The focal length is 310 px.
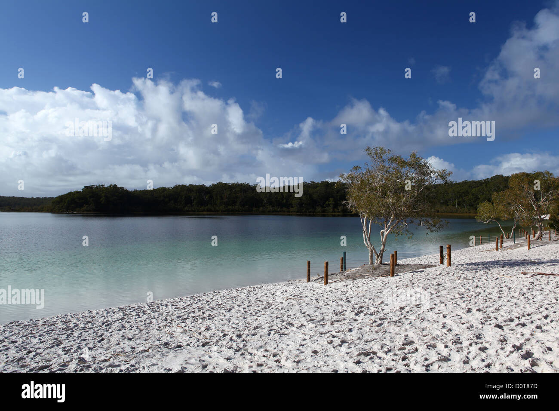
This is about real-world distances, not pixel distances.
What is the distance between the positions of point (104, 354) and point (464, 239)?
154 feet

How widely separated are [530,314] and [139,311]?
11.7m

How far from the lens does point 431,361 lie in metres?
5.27

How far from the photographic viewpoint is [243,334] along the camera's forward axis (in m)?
7.54

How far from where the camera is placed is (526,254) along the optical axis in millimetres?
20156

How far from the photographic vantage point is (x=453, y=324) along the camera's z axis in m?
6.90

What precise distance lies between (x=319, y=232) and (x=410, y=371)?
47699mm

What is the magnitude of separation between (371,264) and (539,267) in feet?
23.8

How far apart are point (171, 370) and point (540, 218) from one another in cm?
3769

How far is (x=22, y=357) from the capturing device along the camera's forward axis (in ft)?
22.8

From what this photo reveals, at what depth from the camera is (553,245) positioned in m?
25.3

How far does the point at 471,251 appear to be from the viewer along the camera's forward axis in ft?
91.0

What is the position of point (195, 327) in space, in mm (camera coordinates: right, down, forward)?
(-2328, 3387, 8453)

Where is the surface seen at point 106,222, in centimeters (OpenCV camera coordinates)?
(-4344, 417, 7681)

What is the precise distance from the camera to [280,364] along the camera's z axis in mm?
5633

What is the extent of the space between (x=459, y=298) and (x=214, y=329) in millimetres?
7089

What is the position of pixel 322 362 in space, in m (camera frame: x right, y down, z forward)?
(0.78, 2.87, 5.58)
